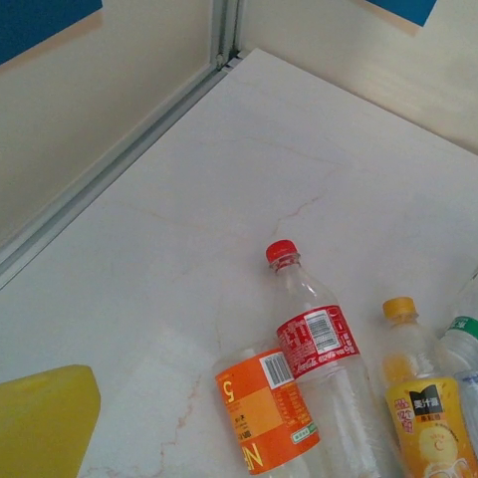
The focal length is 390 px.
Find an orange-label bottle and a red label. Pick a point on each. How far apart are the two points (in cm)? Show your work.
Orange-label bottle: pixel (437, 450), depth ≈ 29.4 cm
Red label: pixel (316, 339), depth ≈ 31.7 cm
Offset in the image plane ≈ 12.0 cm
Depth offset = 31.7 - 29.4 = 2.3 cm
Distance = √(offset in the image plane² + depth offset²) = √(12.0² + 2.3²) = 12.2 cm
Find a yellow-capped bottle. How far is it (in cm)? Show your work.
Position in the image: (421, 397)
Edge pixels: (388, 401), (455, 383)
Size in the image = √((455 - 388)² + (401 - 383)²) = 69 px
True size ≈ 5.7 cm
Distance from the camera = focal length × true size / size in the image = 390 × 5.7 / 69 = 32.2 cm
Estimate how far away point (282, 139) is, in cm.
51.8
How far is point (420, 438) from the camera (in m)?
0.30
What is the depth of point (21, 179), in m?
0.39
